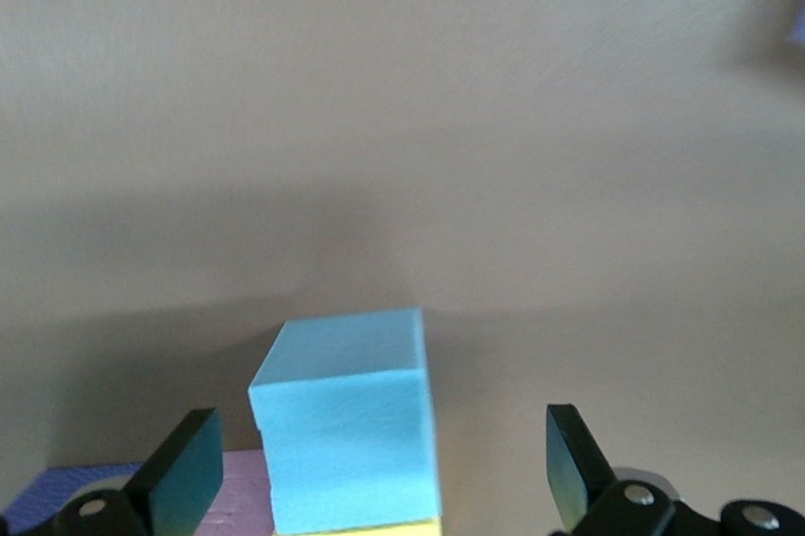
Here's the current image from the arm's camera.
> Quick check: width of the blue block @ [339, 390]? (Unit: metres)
0.059 m.
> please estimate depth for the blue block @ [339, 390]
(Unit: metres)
0.186 m.
